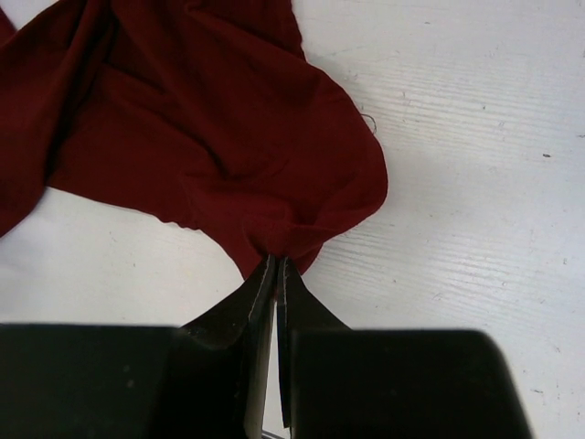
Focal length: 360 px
From the look of it, the spot at (95, 280) is 15.1 inches from the camera.
Relative to the camera, the spot at (266, 123) sits at a depth of 11.2 inches.
The estimated distance from the spot at (266, 123) to the spot at (383, 141) is 3.6 inches.
From where the picture was taken, the spot at (386, 37) is about 9.8 inches away.
The actual distance between the spot at (441, 285) and the spot at (386, 37) is close to 7.4 inches.
The spot at (552, 55) lies at roughly 8.8 inches from the camera.
The camera sees the spot at (383, 141) at a depth of 10.4 inches.
A straight line from the spot at (552, 55) to the spot at (427, 163) would be 3.8 inches long.
